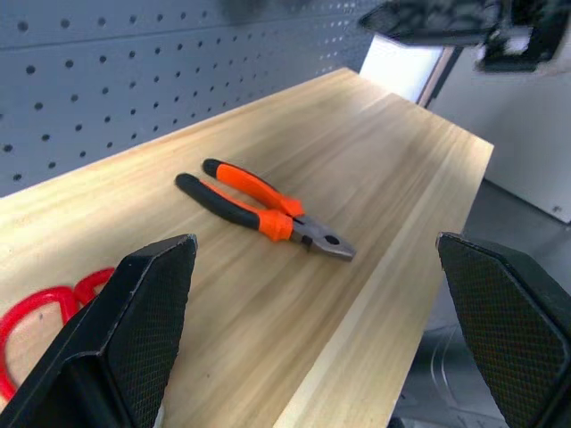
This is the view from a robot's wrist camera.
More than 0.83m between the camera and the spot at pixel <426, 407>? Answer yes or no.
No.
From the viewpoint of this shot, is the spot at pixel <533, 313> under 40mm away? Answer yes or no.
No.
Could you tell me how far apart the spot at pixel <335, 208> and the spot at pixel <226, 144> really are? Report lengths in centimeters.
Approximately 13.1cm.
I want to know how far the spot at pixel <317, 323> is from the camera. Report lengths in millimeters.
Approximately 246mm.
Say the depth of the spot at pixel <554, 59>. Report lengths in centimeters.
Approximately 19.8cm.
